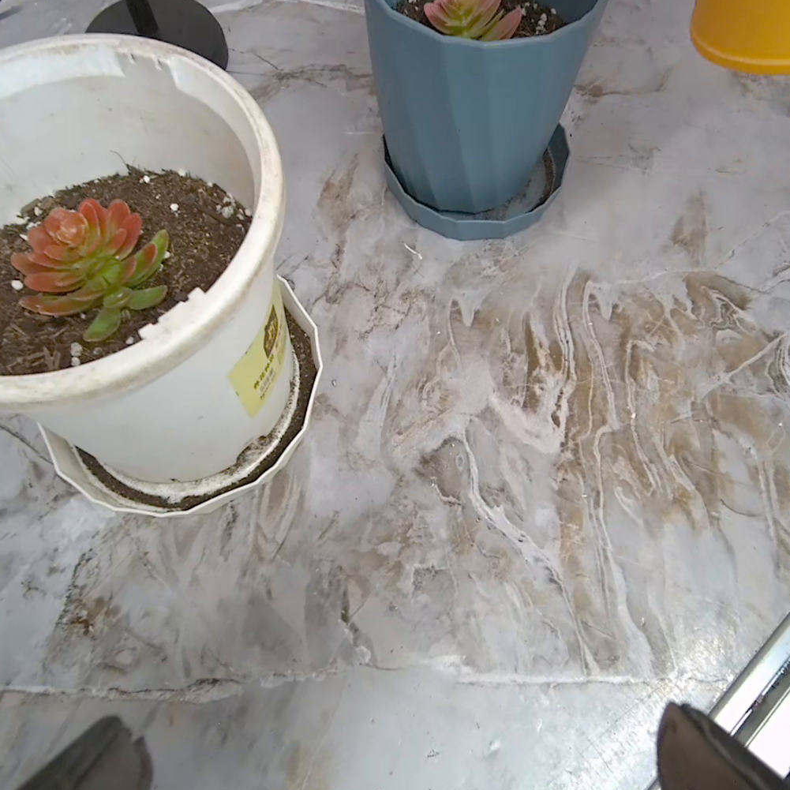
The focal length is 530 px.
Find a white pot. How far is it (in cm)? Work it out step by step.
Location: (160, 413)
Edge pixels: (10, 414), (163, 44)
Size in pixels = sqrt((163 - 10)^2 + (414 - 44)^2) = 400 px
Physical size: about 16.2 cm
Depth = focal length * physical size / size in pixels = 530 * 16.2 / 400 = 21.5 cm
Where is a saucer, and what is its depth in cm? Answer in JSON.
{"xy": [160, 503], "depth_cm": 29.8}
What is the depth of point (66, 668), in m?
0.272
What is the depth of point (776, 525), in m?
0.307
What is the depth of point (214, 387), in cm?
23.0
